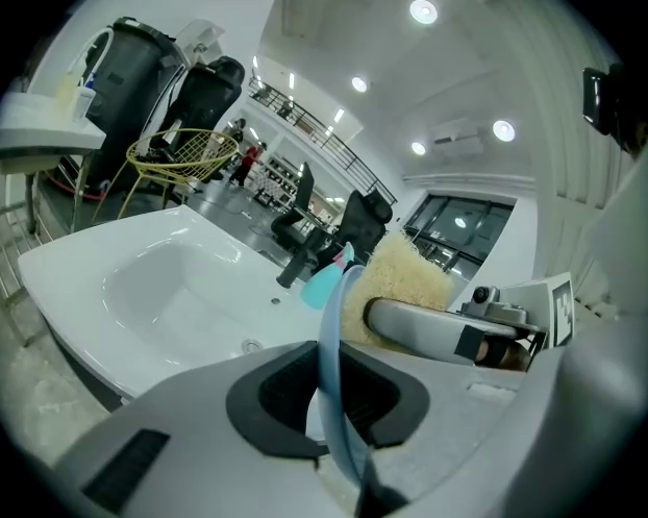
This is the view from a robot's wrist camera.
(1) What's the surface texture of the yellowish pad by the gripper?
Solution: It looks rough and fibrous, with a shaggy surface.
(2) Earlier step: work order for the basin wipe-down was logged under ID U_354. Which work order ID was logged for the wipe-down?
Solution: U_354
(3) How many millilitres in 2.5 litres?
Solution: 2500 mL
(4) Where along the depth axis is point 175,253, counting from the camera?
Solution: 24.4 cm
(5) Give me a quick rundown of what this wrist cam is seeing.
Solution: The gripper is holding a rough, pale yellow sponge-like pad next to a white sink basin, with a teal bottle close by. Behind it is a large bright room with a yellow wire chair, black office chairs and a couple of people in the distance. There are round ceiling lights and a railing along an upper level.
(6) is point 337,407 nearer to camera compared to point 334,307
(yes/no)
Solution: yes
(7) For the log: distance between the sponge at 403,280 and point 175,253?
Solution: 37.8 cm
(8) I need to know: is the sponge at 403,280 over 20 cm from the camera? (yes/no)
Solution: no
